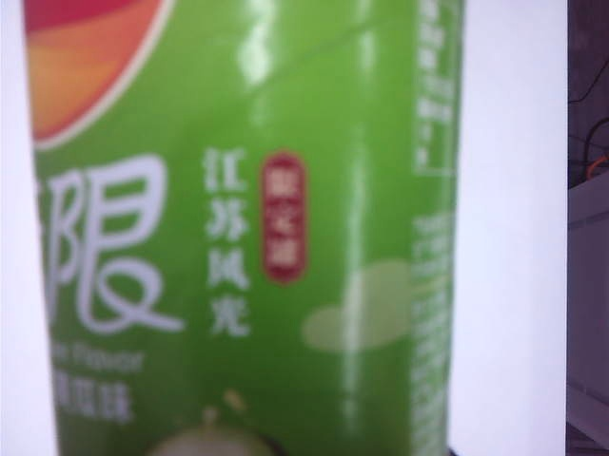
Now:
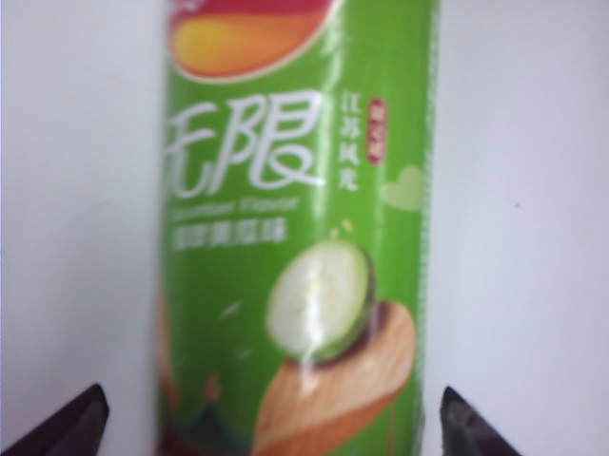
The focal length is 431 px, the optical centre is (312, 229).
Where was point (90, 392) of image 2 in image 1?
on the gripper
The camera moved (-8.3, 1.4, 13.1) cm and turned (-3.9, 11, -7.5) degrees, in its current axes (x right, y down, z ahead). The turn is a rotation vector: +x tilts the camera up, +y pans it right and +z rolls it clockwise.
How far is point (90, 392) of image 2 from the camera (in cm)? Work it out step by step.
Match in image 1: it moves with the camera, so can't triangulate
Estimated depth ≈ 9.1 cm
